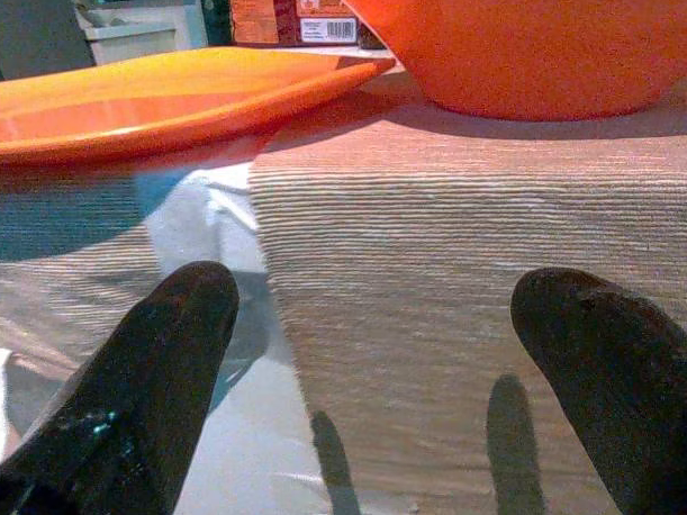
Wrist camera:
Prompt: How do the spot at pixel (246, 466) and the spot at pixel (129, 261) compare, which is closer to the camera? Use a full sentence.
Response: Looking at the spot at pixel (246, 466) and the spot at pixel (129, 261), the camera sits closer to the spot at pixel (129, 261).

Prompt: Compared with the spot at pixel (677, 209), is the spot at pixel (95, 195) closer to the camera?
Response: No

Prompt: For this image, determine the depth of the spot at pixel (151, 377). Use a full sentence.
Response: The photo places the spot at pixel (151, 377) at a depth of 0.064 meters.

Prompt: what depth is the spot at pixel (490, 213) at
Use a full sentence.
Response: From where the picture was taken, the spot at pixel (490, 213) is about 0.116 meters away.

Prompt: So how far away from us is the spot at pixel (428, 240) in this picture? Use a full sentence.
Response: Measured from the camera, the spot at pixel (428, 240) is 0.124 meters away.

